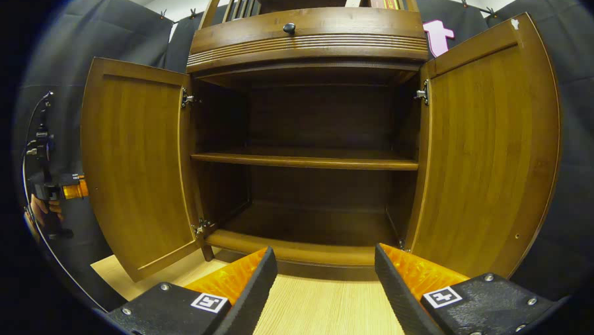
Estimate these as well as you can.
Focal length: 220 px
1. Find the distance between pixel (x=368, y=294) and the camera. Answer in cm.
43.6 cm
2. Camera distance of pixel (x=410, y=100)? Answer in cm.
43.5 cm
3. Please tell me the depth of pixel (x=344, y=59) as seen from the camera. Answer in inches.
14.5 in
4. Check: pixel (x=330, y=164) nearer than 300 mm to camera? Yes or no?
no
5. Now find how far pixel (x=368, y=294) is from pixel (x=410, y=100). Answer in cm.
57.3 cm
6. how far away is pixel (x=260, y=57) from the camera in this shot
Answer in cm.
40.2 cm
